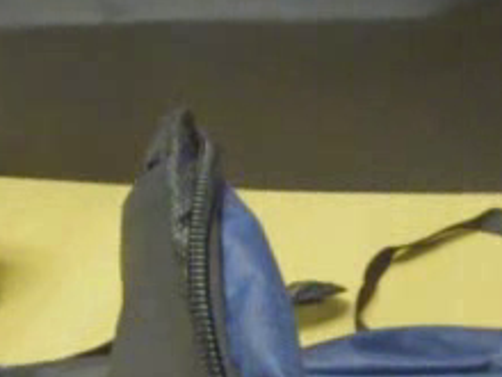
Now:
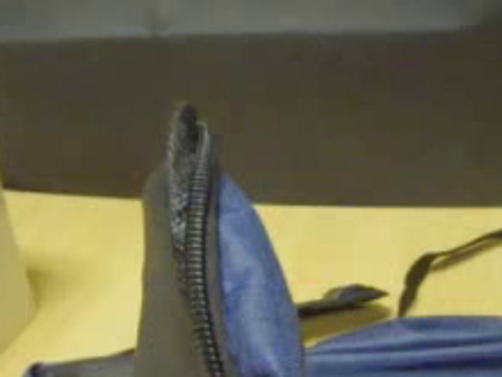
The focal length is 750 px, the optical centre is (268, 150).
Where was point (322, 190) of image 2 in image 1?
[282, 176]
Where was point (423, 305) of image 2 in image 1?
[382, 302]
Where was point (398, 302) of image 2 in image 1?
[357, 298]
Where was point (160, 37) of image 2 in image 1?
[118, 23]
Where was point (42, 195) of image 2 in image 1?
out of view
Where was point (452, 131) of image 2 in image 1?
[416, 119]
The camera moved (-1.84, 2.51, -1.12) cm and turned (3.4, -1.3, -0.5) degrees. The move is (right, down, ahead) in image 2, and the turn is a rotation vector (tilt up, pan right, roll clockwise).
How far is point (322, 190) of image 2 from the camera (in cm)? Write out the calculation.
Same point in image 1: (282, 176)
Lens distortion: too large to triangulate
Depth by eye ~ 65.6 cm
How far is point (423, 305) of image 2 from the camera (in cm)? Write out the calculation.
Same point in image 1: (382, 302)
Lens distortion: too large to triangulate
Depth by eye ~ 50.0 cm
